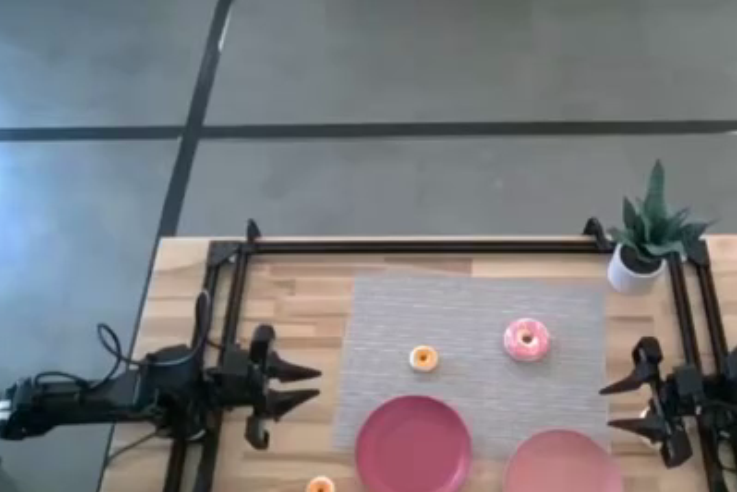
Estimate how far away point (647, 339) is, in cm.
87.8
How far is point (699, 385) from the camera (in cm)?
78.9
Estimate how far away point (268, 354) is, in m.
0.91
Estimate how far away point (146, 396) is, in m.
0.85
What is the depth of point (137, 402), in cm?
84.8
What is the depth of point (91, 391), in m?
0.86
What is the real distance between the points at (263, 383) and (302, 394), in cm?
6.5
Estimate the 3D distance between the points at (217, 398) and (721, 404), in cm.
73.2
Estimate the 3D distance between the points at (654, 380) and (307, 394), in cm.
51.7
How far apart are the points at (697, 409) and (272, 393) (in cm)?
59.1
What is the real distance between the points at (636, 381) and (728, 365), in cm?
12.6
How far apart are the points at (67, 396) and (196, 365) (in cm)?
22.0
